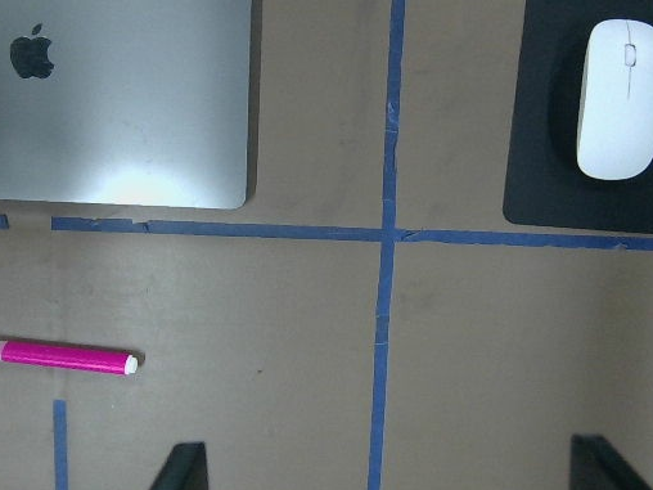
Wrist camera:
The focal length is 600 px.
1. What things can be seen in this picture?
There is a silver laptop, a white mouse on a black mat, a pink marker-like stick, blue tape and the dark tips of a gripper.
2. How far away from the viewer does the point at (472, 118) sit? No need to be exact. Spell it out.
Forty-three centimetres
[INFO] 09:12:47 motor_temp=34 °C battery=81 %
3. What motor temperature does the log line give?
The log line gives a motor temperature of 34 °C.
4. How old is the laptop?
Can't tell from the photo.
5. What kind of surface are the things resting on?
They are on a flat brownish surface marked with strips of blue tape.
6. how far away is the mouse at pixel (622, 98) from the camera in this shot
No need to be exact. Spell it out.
Forty-one centimetres
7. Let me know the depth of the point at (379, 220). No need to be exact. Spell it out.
Forty-five centimetres
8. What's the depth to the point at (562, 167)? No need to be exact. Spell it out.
Forty-four centimetres
